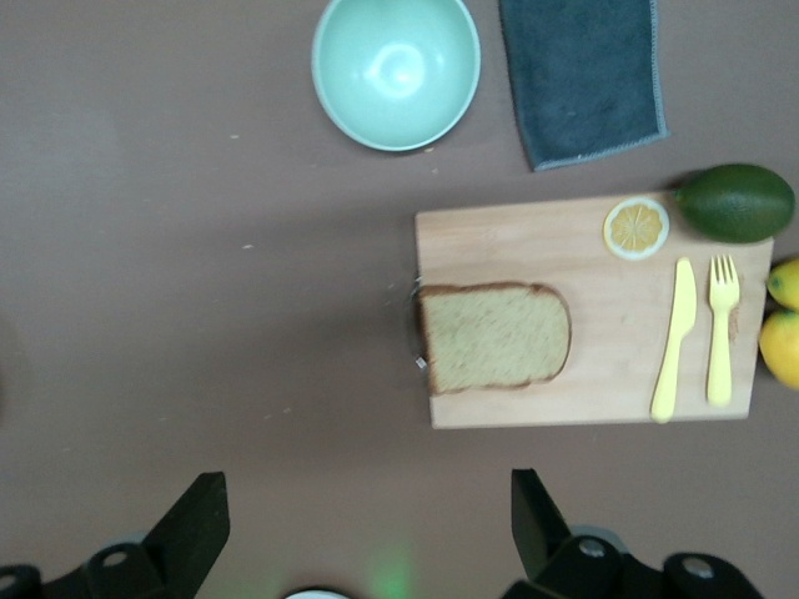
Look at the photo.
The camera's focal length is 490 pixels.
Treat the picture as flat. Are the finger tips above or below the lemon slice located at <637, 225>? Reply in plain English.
The finger tips appear below the lemon slice located at <637, 225> in the picture.
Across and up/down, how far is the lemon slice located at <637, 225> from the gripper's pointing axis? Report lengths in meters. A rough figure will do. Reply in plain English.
In the gripper's own frame, pointing the fingers straight at the lemon slice located at <637, 225> calls for a shift of 0.23m right and 0.10m up.
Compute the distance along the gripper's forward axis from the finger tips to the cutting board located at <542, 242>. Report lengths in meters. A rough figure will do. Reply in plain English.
Projected onto the approach axis, the distance from the fingertips to the cutting board located at <542, 242> comes to 0.31m.
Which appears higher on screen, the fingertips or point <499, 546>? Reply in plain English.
The fingertips are higher in the image.
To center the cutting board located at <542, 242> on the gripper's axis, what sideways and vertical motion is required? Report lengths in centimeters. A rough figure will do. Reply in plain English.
The in-plane displacement from the gripper axis to the cutting board located at <542, 242> amounts to 15cm right and 8cm up.
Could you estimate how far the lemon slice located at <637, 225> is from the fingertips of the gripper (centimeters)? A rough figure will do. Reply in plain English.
Measured at the fingertips, my distance to the lemon slice located at <637, 225> is 39cm.
